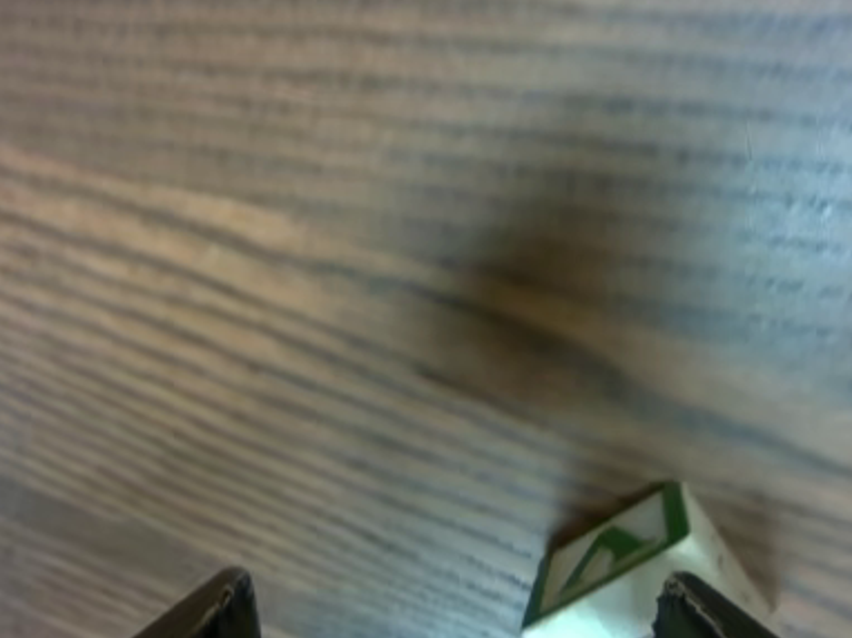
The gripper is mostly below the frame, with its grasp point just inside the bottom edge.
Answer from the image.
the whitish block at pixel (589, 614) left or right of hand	right
